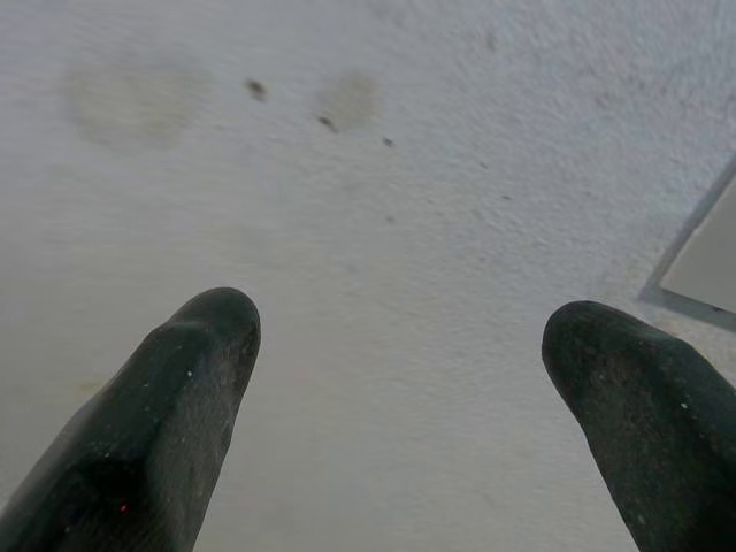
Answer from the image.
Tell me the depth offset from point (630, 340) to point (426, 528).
7.5 in.
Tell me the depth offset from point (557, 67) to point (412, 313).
2.1 in.
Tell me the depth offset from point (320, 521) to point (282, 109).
-3.9 in.
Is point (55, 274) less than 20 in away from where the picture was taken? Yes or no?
Yes.
